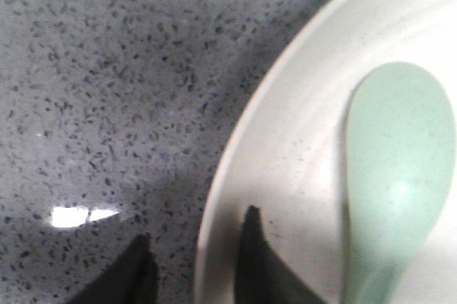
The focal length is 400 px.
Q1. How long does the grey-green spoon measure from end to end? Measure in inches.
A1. 3

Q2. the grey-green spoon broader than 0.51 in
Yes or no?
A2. Yes.

